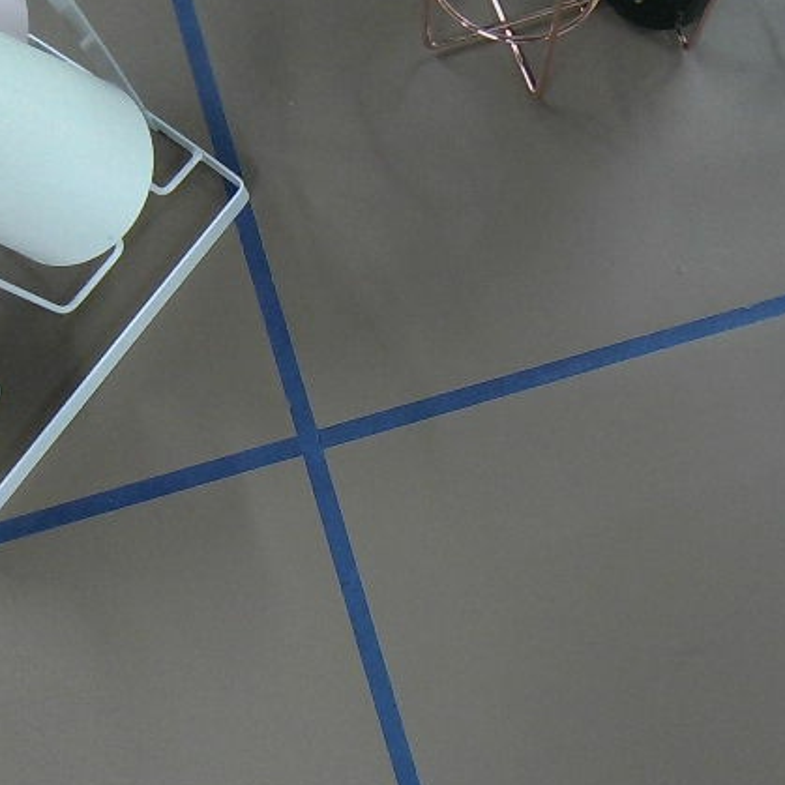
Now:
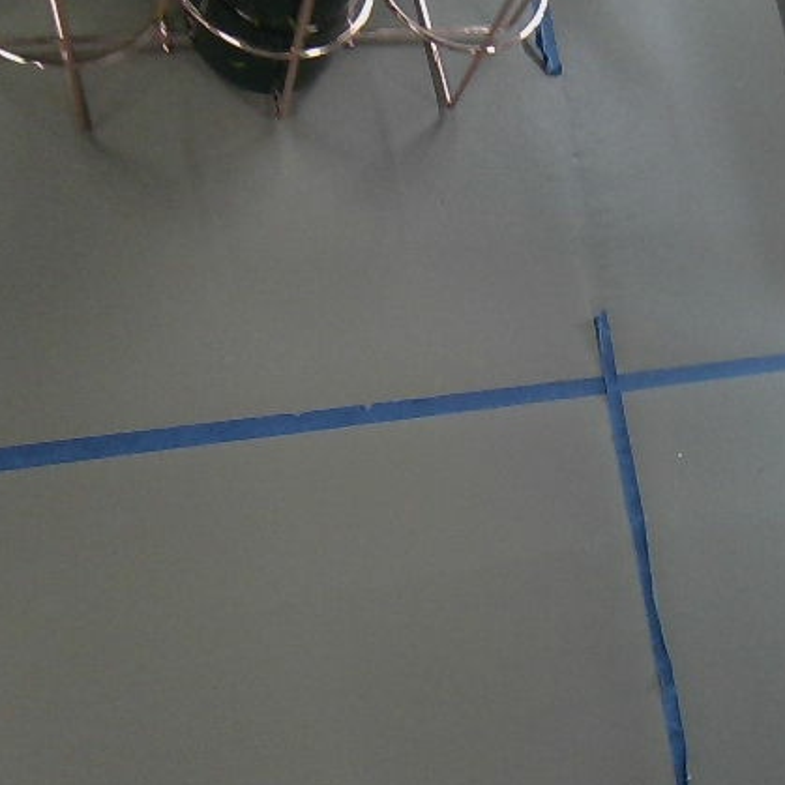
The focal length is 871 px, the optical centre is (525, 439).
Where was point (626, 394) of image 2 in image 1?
out of view
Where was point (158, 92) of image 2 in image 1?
[584, 50]
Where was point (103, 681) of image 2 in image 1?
[641, 548]
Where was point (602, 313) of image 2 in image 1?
out of view
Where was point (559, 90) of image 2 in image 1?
out of view
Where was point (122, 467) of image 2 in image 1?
[620, 372]
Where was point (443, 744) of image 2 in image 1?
out of view
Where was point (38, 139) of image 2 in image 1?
[504, 112]
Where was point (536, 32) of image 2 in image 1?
out of view
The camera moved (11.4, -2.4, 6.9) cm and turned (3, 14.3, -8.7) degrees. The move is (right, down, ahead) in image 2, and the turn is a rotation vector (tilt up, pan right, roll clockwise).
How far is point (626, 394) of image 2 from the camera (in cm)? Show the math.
In image 1: out of view, so can't triangulate
Depth by eye: about 47.5 cm
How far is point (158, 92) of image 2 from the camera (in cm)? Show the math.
In image 1: (584, 50)
Lens distortion: small
Corrected for the turn = (584, 50) rotated by (-3, -14.3, 8.7) degrees = (421, 98)
Parallax in x = 421 - 158 = 263 px
Pixels from centre = 421 - 525 = -104 px
Depth = (focal length * move right - pixels from centre * move ahead) / parallax = (871 * 11.4 - (-104) * 6.9) / 263 = (9929.4 - (-717.6)) / 263 = 10647 / 263 = 40.5 cm
